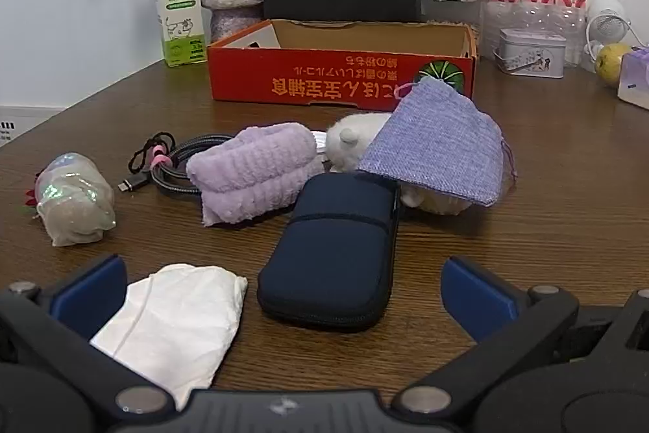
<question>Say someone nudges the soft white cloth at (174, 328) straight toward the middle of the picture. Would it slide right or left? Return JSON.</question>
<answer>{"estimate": "right"}</answer>
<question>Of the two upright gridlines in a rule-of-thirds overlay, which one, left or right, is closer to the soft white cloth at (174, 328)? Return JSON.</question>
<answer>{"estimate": "left"}</answer>
